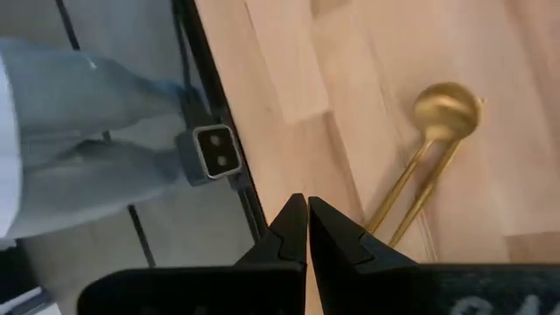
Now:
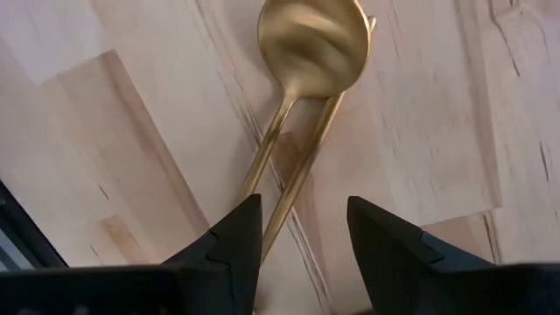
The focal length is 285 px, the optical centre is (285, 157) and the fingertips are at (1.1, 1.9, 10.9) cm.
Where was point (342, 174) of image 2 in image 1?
[458, 191]
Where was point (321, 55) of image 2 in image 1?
[450, 120]
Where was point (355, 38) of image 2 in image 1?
[472, 113]
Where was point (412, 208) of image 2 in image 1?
[512, 219]
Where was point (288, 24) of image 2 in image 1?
[434, 105]
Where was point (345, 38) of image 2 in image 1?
[466, 113]
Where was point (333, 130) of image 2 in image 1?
[454, 162]
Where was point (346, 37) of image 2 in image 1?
[466, 113]
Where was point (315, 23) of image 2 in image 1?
[448, 104]
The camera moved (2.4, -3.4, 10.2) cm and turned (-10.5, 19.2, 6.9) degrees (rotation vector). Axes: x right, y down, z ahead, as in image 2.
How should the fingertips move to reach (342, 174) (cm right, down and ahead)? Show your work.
Same point in image 1: (458, 191)
Lens distortion: small
Corrected for the turn = (458, 191) rotated by (10.5, -19.2, -6.9) degrees = (345, 124)
Parallax in y = 124 - 174 = -50 px
Pixels from centre = 124 - 157 = -33 px
Depth = (focal length × move down - pixels from centre × move ahead) / parallax = (285 × (-3.4) - (-33) × 10.2) / (-50) = (-969 - (-336.6)) / (-50) = -632.4 / (-50) = 12.6 cm
Right of the camera = (x - centre x) × depth / focal length = (342 - 285) × 12.6 / 285 = 2.5 cm
Down from the camera = (y - centre y) × depth / focal length = (174 - 157) × 12.6 / 285 = 0.8 cm
Offset = (right, down, depth) - fingertips = (2.5, 0.8, 12.6) - (1.1, 1.9, 10.9) = (1.4, -1.1, 1.7) cm
Would closing now pinch that exact spot? no
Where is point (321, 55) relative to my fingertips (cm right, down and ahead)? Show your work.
Same point in image 1: (450, 120)
Lens distortion: small, but there's too little parallax to triangulate reliably
Depth by eye ≈ 10.0 cm
Right of the camera = (x - centre x) × depth / focal length = (321 - 285) × 10.0 / 285 = 1.3 cm
Down from the camera = (y - centre y) × depth / focal length = (55 - 157) × 10.0 / 285 = -3.6 cm
Offset = (right, down, depth) - fingertips = (1.3, -3.6, 10.0) - (1.1, 1.9, 10.9) = (0.2, -5.5, -0.9) cm
Would closing now pinch that exact spot? no
